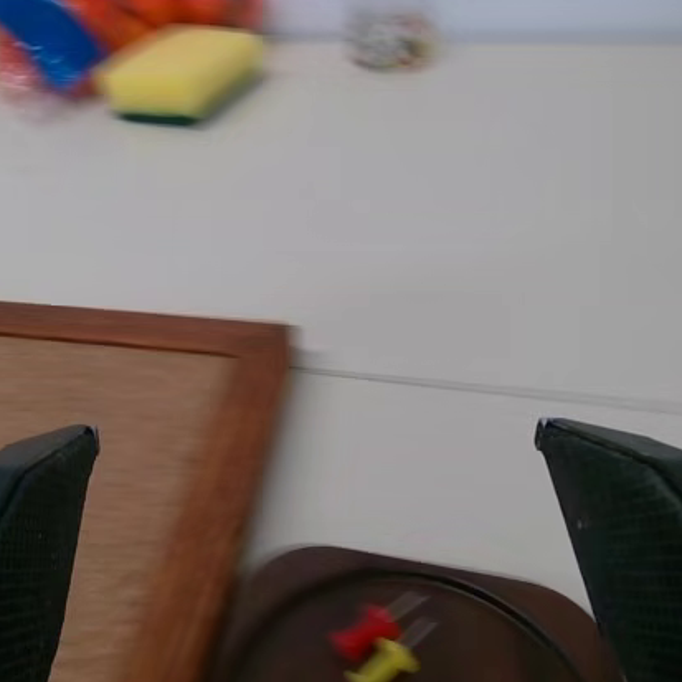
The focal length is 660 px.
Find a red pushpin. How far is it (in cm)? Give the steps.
Position in the image: (378, 623)
Edges: (335, 650), (422, 596)
Size in the image = sqrt((422 - 335)^2 + (650 - 596)^2) = 102 px
Actual size ≈ 2.6 cm
Depth = focal length * actual size / size in the image = 660 * 2.6 / 102 = 16.8 cm
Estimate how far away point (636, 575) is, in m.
0.077
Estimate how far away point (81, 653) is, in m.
0.152
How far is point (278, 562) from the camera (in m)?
0.169
